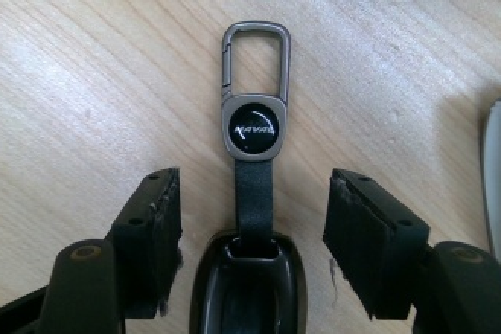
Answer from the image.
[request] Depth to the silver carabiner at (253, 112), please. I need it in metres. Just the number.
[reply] 0.102
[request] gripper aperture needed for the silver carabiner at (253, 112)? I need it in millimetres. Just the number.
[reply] 21
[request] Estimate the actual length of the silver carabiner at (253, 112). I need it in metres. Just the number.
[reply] 0.043
